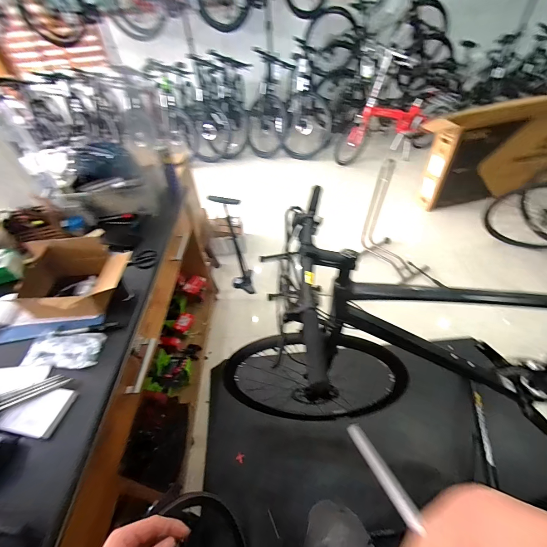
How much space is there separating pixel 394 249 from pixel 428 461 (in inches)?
55.78

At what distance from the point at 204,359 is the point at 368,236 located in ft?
4.98

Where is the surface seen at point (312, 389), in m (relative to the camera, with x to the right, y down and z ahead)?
(0.140, 0.421, 1.027)

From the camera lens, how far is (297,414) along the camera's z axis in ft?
4.07

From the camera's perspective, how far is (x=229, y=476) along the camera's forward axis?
51.21 inches

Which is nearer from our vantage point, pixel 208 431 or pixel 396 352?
pixel 208 431

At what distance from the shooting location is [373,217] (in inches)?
83.48

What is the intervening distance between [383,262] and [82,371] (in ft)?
6.32

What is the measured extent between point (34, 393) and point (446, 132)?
279.2 cm

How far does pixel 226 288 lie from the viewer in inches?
89.79

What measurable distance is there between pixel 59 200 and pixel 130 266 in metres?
0.46

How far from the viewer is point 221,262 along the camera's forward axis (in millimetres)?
2297

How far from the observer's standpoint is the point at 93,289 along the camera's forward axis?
82.1cm

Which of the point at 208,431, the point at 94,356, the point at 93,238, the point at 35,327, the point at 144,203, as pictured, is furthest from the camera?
the point at 208,431

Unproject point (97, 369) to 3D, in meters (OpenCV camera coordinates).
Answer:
(-0.483, 0.265, 0.779)

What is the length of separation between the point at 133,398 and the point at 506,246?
2572 mm

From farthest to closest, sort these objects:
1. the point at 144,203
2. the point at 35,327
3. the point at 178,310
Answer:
the point at 178,310
the point at 144,203
the point at 35,327

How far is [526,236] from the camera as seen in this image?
6.795 ft

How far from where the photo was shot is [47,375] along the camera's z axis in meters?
0.75

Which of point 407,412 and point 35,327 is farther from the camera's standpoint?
point 407,412

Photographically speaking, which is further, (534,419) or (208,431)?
(208,431)

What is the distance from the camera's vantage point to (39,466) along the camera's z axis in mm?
623

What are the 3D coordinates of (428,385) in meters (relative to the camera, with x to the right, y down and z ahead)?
(0.860, 0.623, 1.575)
